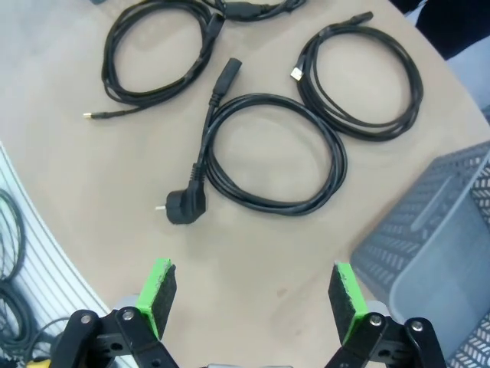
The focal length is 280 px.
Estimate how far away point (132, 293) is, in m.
0.315
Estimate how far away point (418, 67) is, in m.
0.312
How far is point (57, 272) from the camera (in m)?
0.464
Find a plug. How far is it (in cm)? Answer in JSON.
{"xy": [186, 205], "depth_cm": 28.4}
